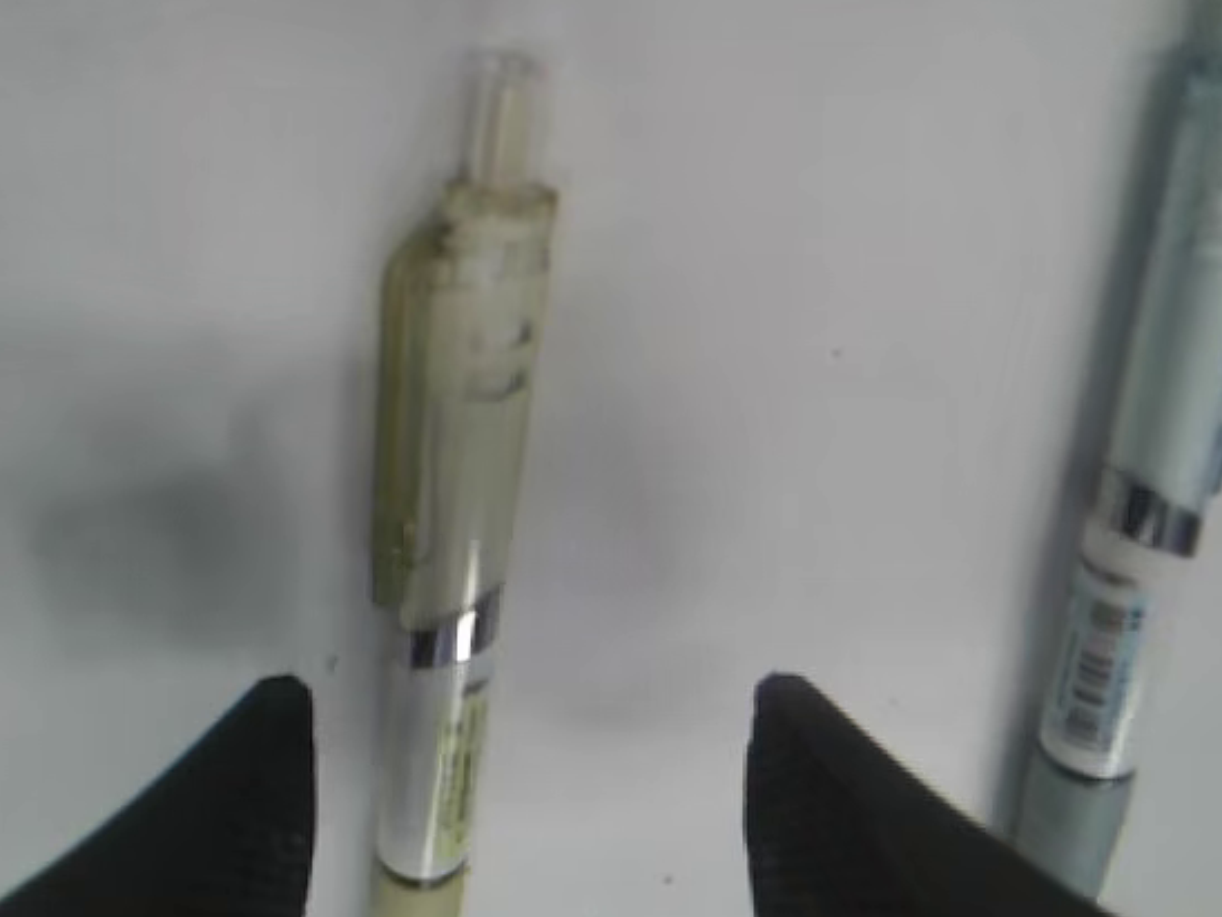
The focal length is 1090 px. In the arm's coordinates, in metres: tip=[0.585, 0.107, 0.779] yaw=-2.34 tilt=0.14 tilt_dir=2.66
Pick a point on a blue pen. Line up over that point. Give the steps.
Blue pen: pixel (1147, 552)
Where the gripper would land: (528, 667)
Gap right in the picture ≈ 0.067 m
Gap up in the picture ≈ 0.019 m
Picture right, in the arm's axes = (cos(yaw), sin(yaw)) = (cos(-2.34), sin(-2.34)) = (-0.696, -0.718)
Picture up, in the arm's axes = (-sin(yaw), cos(yaw)) = (0.718, -0.696)
Move = gap right · picture right + gap up · picture up = 0.067 · (-0.696, -0.718) + 0.019 · (0.718, -0.696) = (-0.033, -0.061) m
Goal = tip + move = (0.585, 0.107) + (-0.033, -0.061) = (0.552, 0.046) m
Distance to move = √((-0.033)² + (-0.061)²) = 0.069 m
Lined up before moving (within 0.02 m)? 0.069 ≥ 0.02, so no
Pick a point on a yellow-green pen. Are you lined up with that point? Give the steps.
Yellow-green pen: pixel (458, 485)
Where the gripper would land: (528, 667)
Gap right in the picture ≈ -0.008 m
Gap up in the picture ≈ 0.031 m
Picture right, in the arm's axes = (cos(yaw), sin(yaw)) = (cos(-2.34), sin(-2.34)) = (-0.696, -0.718)
Picture up, in the arm's axes = (-sin(yaw), cos(yaw)) = (0.718, -0.696)
Move = gap right · picture right + gap up · picture up = -0.008 · (-0.696, -0.718) + 0.031 · (0.718, -0.696) = (0.028, -0.016) m
Goal = tip + move = (0.585, 0.107) + (0.028, -0.016) = (0.613, 0.091) m
Distance to move = √(0.028² + (-0.016)²) = 0.032 m
Lined up (within 0.02 m)? 0.032 ≥ 0.02, so no
